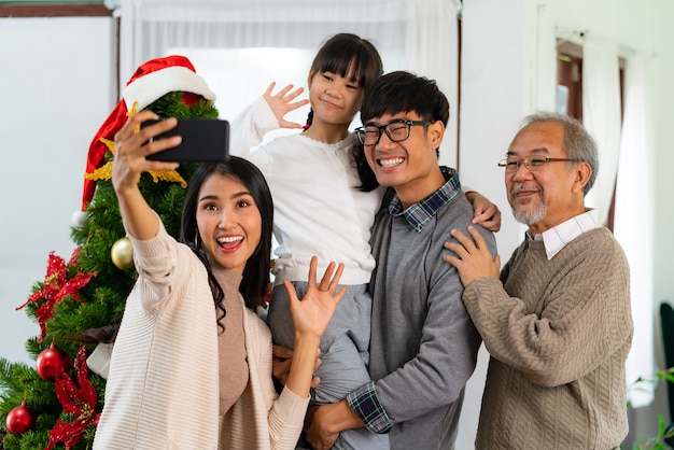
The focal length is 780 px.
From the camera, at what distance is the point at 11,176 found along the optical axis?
168 inches

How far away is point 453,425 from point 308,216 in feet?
2.16

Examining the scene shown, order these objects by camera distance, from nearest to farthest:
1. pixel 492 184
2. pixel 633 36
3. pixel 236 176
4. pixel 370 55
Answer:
pixel 236 176 < pixel 370 55 < pixel 492 184 < pixel 633 36

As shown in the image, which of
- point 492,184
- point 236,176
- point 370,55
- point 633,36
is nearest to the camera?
point 236,176

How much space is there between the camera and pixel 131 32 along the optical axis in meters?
4.16

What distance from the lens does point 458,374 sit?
179cm

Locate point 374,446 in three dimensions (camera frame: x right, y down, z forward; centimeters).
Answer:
(9, 53, 186)

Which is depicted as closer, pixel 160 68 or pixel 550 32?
pixel 160 68

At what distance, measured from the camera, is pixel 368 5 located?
412cm

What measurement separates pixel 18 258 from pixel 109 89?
3.42 ft

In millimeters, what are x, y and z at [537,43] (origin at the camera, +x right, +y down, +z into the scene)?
(986, -891, 3838)

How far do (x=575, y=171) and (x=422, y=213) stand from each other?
38 cm

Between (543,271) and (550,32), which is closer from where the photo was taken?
(543,271)

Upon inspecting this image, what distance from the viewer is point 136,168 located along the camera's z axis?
3.93 feet

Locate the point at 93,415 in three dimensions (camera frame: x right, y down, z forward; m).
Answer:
(-0.60, 0.47, 1.92)

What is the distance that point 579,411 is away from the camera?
178 cm

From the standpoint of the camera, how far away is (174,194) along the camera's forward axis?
1.92 m

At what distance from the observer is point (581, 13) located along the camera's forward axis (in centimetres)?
422

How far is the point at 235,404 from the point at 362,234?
543mm

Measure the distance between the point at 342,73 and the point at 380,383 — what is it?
79cm

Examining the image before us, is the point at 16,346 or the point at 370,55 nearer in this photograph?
the point at 370,55

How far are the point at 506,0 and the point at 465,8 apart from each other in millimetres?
224

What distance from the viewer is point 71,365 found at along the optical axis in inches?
78.9
